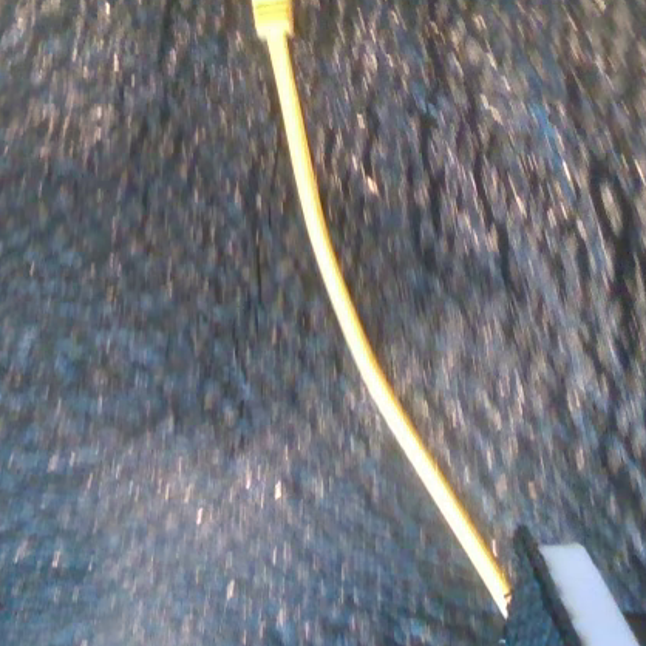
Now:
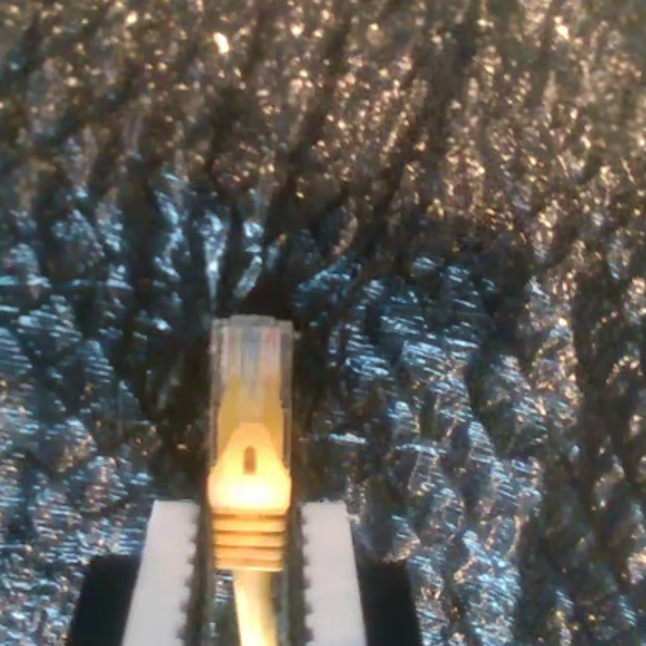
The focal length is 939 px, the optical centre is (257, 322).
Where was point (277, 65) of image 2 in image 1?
out of view
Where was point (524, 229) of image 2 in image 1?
out of view
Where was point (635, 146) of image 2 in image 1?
out of view
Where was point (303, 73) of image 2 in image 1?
out of view
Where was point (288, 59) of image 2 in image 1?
out of view
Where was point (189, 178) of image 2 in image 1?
out of view
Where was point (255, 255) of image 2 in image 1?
out of view
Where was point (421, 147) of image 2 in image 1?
out of view
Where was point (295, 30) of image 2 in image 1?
out of view
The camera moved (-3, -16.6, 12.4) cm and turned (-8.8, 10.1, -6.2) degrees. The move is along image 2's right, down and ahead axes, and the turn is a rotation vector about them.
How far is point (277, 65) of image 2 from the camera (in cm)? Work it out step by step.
Match in image 1: out of view, so can't triangulate
Depth by eye ≈ 13.2 cm
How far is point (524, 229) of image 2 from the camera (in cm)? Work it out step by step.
Match in image 1: out of view, so can't triangulate
Depth by eye ≈ 14.3 cm
